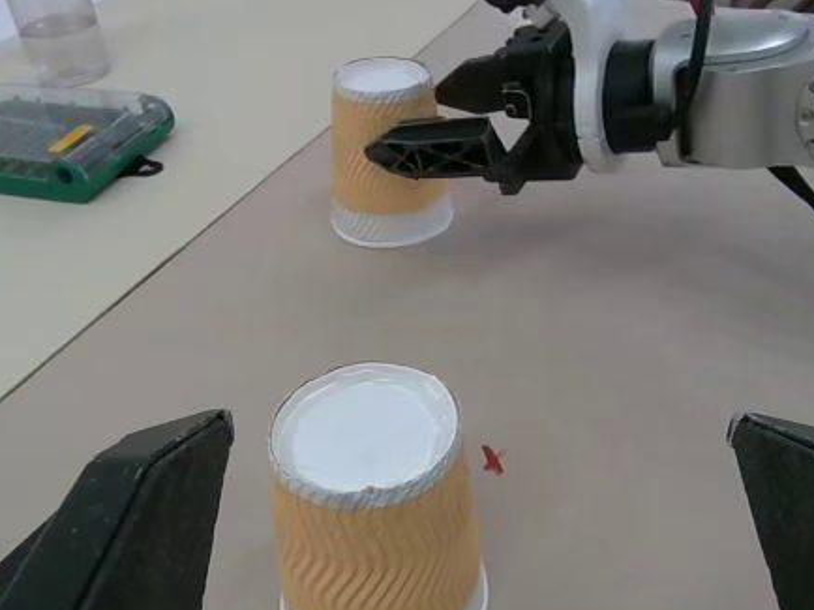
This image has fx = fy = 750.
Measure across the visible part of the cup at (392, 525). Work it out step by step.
Physical span ≈ 5.7 cm
Opposite edges: (276, 534), (478, 520)
Span in pixels = sqrt((478 - 276)^2 + (534 - 520)^2) = 202 px
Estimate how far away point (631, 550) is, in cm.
25.6
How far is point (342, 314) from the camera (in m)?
0.363
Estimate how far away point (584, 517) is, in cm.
26.7
